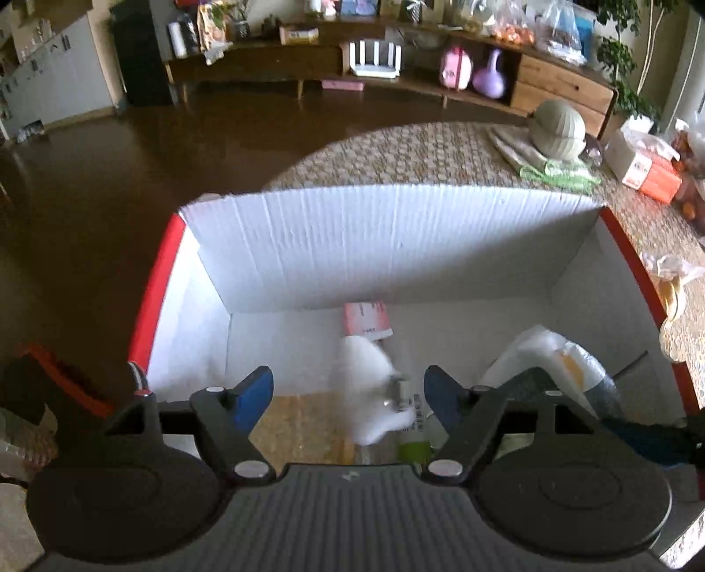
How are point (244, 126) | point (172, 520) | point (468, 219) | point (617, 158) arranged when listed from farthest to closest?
point (244, 126), point (617, 158), point (468, 219), point (172, 520)

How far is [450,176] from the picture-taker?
361 mm

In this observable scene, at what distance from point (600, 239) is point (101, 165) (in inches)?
86.97

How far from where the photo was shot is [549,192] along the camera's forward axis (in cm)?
17.2

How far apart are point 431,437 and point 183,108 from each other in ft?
7.636

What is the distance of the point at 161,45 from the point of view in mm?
1366

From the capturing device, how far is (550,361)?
144 mm

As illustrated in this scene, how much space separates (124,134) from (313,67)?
1.331 meters

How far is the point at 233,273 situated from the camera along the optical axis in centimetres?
21.4

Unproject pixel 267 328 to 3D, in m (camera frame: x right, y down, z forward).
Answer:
(-0.062, 0.026, 0.245)

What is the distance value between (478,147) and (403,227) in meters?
0.308

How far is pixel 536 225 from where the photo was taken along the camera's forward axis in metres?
0.192

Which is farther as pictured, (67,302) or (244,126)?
(244,126)

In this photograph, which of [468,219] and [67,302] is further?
[67,302]

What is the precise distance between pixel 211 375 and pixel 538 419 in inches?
7.41

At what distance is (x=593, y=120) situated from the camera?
1111 millimetres

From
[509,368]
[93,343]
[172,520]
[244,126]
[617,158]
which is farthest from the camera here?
[244,126]

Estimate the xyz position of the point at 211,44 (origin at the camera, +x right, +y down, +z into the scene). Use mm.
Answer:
(-830, -1497, 1432)

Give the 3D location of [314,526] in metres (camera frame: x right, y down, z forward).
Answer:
(-0.006, 0.038, 0.044)

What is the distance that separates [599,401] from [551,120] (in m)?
0.396

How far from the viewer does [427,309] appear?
25.4 centimetres

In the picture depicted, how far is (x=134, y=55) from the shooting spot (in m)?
1.424

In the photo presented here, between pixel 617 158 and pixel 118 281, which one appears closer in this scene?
pixel 617 158
